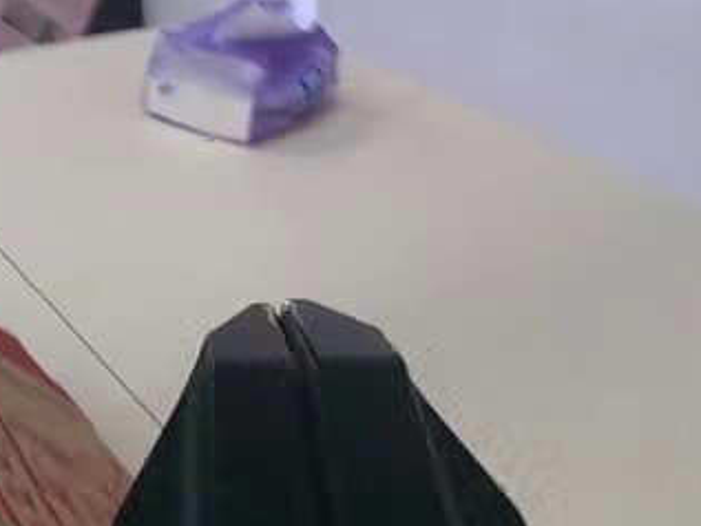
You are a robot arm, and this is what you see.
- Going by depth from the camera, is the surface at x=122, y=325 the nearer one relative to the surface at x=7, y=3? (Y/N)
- Y.
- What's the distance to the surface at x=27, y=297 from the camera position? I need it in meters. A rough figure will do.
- 0.40 meters.
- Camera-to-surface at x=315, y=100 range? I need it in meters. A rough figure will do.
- 0.61 meters.
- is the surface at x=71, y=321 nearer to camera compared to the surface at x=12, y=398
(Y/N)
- N.
